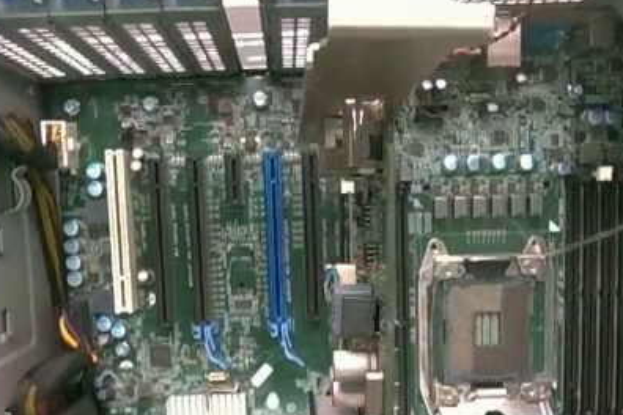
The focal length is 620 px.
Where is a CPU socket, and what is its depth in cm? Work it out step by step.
Pixel: (483, 319)
Edge pixels: (484, 255), (489, 412)
Size in pixels = √((489 − 484)² + (412 − 255)²) = 157 px
Real size ≈ 8.7 cm
Distance from the camera = focal length × real size ÷ size in pixels = 620 × 8.7 ÷ 157 = 34.4 cm
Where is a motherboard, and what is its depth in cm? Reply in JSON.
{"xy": [238, 252], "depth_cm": 33.9}
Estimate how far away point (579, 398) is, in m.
0.351
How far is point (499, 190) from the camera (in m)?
0.339
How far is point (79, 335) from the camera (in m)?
0.304
